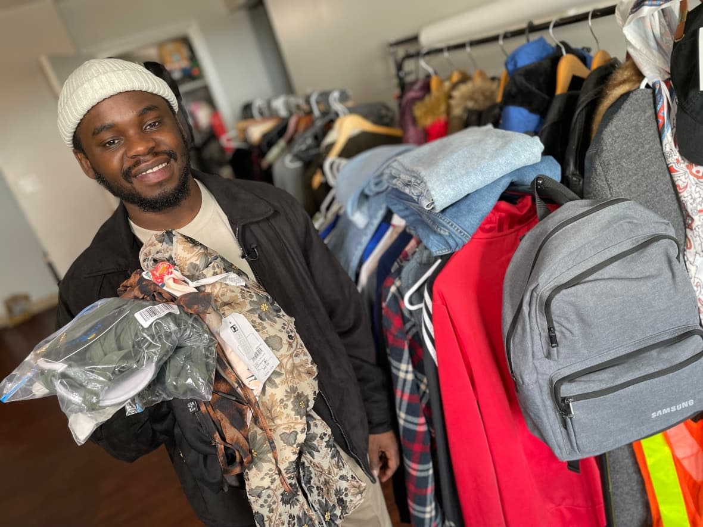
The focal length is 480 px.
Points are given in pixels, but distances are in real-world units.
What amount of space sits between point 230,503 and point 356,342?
408 mm

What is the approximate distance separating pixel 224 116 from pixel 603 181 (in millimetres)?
3629

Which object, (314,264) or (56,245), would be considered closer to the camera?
(314,264)

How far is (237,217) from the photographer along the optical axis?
3.15 feet

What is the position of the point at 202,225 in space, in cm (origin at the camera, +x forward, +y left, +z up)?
(101, 31, 8)

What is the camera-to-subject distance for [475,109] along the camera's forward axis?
141cm

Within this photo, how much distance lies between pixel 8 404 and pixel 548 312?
11.2 feet

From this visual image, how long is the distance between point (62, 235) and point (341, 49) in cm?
280

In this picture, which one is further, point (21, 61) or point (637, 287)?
point (21, 61)

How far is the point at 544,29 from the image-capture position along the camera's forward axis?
3.92 ft

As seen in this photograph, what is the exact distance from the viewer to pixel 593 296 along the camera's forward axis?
29.3 inches

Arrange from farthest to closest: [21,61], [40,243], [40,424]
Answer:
[40,243]
[21,61]
[40,424]

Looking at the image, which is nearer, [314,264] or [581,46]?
[314,264]

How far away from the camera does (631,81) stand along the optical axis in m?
0.89

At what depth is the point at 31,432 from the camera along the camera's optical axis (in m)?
2.70

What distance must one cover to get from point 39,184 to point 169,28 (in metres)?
1.62

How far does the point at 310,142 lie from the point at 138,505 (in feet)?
5.61

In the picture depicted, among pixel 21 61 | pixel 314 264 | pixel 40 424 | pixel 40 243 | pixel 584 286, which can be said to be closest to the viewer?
pixel 584 286

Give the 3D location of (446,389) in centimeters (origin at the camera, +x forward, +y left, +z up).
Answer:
(95, -19, -25)

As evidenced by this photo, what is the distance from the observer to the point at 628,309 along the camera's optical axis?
0.75 meters

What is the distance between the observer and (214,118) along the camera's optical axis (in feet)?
13.2

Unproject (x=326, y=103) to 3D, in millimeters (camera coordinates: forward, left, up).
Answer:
(2230, 114, 739)

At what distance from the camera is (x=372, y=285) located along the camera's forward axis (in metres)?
1.24
